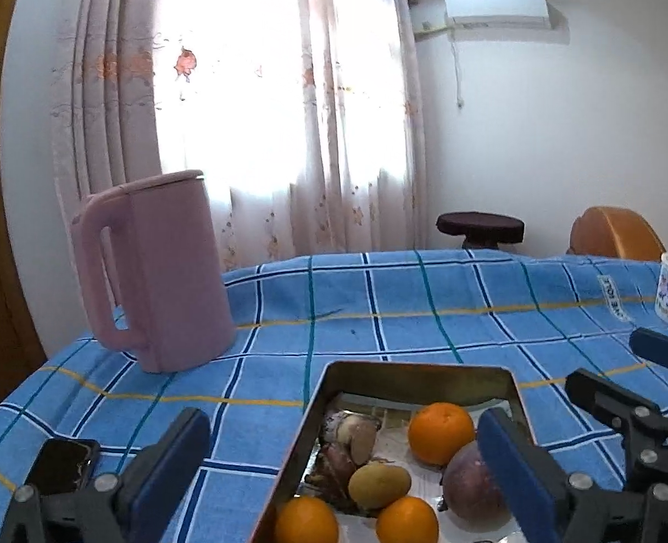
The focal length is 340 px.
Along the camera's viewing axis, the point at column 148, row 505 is 2 in out.
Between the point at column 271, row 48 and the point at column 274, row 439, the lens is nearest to the point at column 274, row 439.
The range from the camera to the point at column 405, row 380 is 10 in.
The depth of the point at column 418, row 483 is 7 in.
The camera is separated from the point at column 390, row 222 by 85 in.
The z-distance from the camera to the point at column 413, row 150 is 90 in.
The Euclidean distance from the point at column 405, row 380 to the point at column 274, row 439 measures 5 in.
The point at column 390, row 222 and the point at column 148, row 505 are 86 in apart.
